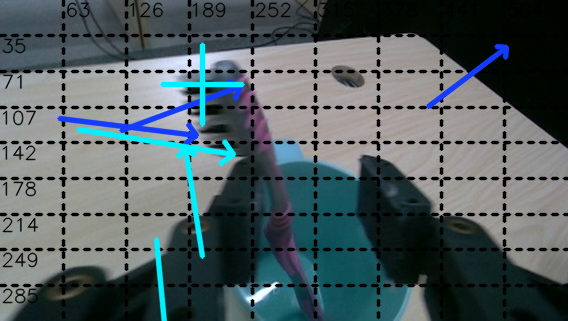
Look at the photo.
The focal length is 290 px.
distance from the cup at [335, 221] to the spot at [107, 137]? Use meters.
0.209 metres
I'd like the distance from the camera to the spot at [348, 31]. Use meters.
1.353 metres
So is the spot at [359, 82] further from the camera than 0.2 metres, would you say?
yes
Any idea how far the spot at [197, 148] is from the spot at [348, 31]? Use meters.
1.294 metres
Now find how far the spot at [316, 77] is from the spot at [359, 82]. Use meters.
0.066 metres
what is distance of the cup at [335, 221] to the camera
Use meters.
0.179 metres
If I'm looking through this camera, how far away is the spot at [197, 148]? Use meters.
0.268 metres
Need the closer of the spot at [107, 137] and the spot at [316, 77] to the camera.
the spot at [107, 137]
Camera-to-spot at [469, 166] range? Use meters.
0.343 metres
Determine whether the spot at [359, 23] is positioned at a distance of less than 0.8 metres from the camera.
no
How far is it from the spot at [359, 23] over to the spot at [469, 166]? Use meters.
1.178 metres
